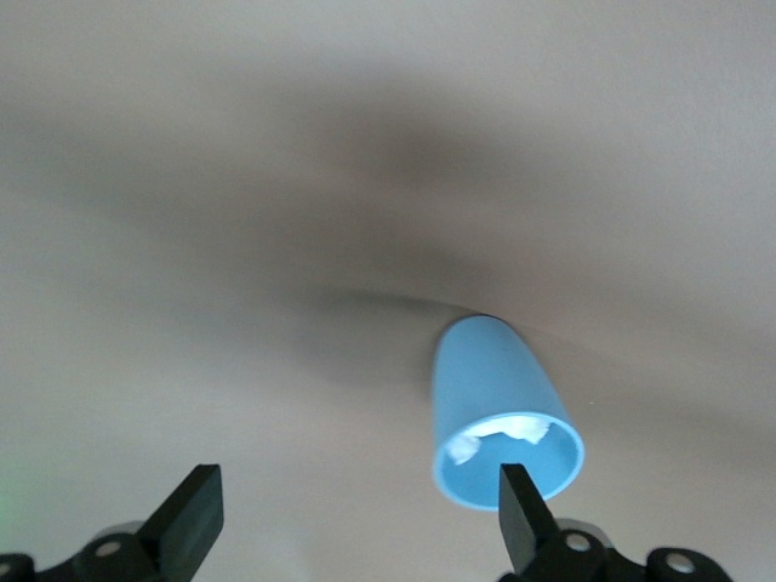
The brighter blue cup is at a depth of 0.222 m.
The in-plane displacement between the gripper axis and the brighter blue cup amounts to 0.061 m to the right and 0.002 m up.
